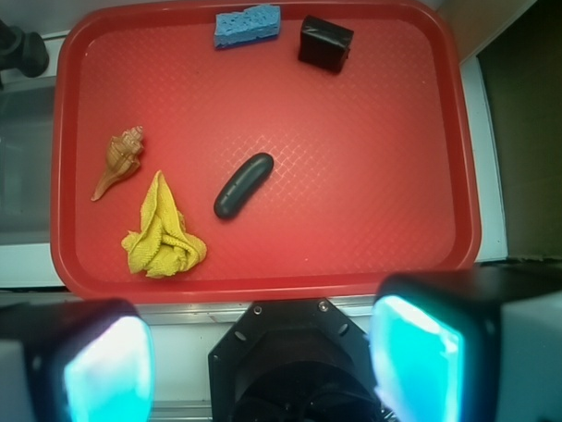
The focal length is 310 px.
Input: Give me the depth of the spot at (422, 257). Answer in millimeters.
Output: 297 mm.
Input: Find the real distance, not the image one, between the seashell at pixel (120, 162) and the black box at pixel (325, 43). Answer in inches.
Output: 8.5 in.
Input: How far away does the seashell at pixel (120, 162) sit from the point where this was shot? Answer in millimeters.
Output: 273 mm.
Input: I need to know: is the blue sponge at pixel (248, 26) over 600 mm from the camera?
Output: No.
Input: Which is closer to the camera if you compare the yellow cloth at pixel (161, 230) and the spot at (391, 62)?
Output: The yellow cloth at pixel (161, 230).
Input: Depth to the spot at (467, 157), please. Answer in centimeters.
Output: 29.4 cm.
